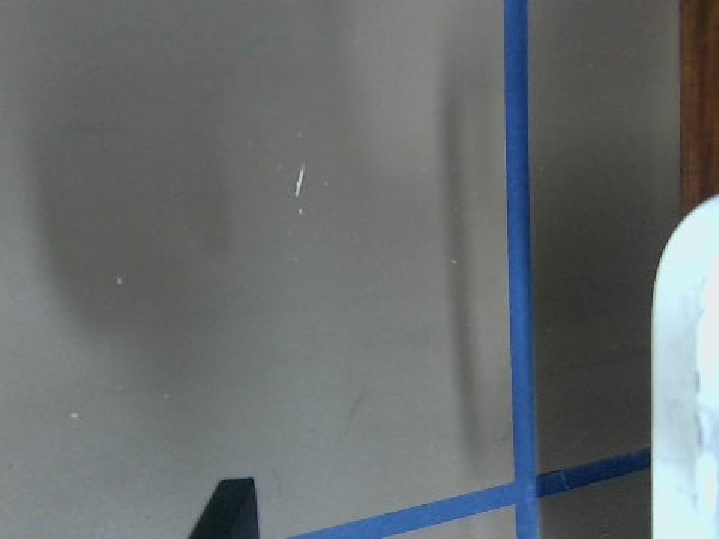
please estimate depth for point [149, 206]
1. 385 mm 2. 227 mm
2. 227 mm
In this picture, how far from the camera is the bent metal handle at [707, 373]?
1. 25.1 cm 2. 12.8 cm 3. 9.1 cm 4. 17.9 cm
2. 12.8 cm
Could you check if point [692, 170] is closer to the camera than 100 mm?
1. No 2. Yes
1. No
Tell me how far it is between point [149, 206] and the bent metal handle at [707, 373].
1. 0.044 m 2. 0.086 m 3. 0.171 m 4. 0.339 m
3. 0.171 m
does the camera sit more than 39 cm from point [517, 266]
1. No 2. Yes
1. No
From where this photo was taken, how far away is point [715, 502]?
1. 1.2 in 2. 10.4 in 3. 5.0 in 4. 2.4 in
3. 5.0 in
